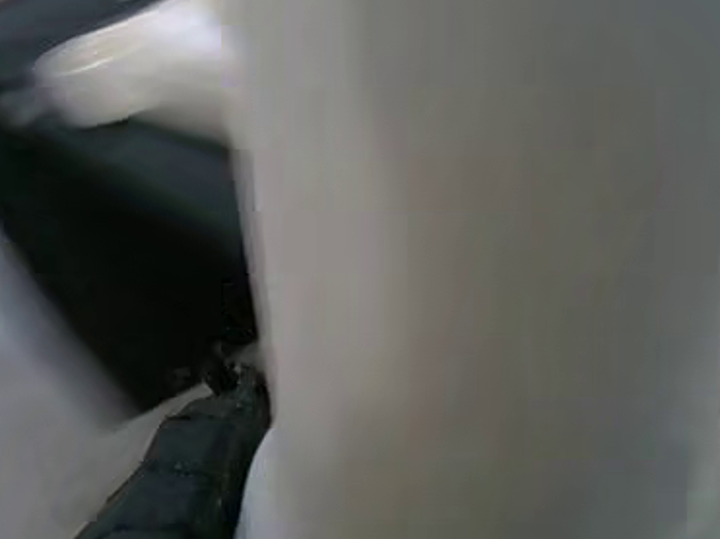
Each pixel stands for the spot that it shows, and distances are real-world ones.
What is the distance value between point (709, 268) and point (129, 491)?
0.05 m

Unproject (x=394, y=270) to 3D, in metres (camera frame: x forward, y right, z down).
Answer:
(0.060, 0.003, 0.000)

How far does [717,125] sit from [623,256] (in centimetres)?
1.1

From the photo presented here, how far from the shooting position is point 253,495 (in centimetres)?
6.8

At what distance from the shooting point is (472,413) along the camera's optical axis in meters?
0.06

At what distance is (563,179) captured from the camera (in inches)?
2.12

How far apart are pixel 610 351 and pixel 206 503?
0.04 meters

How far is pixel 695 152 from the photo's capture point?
0.175 feet

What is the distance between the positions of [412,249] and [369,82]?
1.2 centimetres

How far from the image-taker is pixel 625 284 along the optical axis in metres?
0.06

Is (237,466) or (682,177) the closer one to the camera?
(682,177)

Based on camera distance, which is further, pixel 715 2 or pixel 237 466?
pixel 237 466

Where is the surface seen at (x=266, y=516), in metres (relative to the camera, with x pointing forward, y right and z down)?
(0.065, -0.008, 0.020)

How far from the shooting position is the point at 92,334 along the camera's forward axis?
89.0 cm

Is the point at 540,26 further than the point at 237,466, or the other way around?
the point at 237,466

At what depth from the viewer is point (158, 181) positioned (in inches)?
16.54

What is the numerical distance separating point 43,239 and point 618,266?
0.80m

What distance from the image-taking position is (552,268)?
57mm

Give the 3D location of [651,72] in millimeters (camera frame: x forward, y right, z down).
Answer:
(51, 19, -13)

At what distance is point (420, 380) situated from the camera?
0.204 ft
